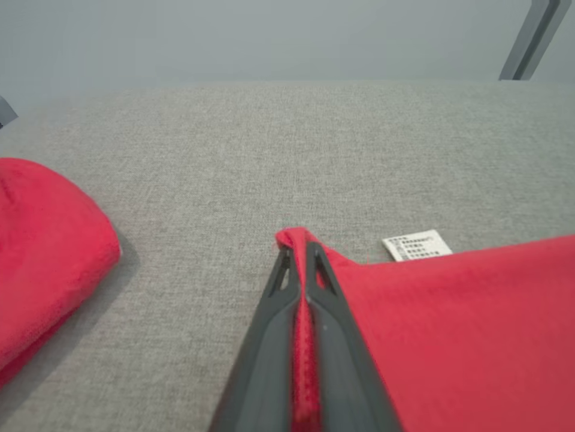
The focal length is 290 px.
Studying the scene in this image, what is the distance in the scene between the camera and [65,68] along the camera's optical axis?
522 mm

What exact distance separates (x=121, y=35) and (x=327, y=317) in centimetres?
57.5

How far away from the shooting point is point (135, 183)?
178 millimetres

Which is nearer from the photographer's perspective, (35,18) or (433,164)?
(433,164)

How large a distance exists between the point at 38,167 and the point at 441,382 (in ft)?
0.653

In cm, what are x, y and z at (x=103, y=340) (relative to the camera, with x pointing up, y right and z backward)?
(-4.8, -7.1, -11.8)

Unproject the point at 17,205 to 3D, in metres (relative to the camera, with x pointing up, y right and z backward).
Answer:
(0.005, -0.120, -0.135)

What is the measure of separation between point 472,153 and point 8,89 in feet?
2.562

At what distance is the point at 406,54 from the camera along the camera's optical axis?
1.519 feet

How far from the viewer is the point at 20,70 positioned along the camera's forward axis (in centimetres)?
53.1

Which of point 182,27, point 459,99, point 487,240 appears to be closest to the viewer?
point 487,240

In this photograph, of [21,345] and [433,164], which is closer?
[21,345]

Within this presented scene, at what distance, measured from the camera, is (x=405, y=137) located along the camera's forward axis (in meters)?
0.184

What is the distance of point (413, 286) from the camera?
10.5 centimetres

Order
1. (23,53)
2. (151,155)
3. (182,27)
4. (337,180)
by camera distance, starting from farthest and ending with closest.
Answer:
(23,53)
(182,27)
(151,155)
(337,180)

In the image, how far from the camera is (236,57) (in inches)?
19.28

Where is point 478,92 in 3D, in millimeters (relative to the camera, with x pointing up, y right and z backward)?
(100, 155, -225)

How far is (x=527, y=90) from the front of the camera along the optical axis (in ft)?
0.746

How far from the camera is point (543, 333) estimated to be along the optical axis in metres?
0.093

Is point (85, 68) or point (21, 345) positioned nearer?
point (21, 345)

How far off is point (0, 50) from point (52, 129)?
0.453 meters

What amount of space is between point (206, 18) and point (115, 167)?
14.56 inches
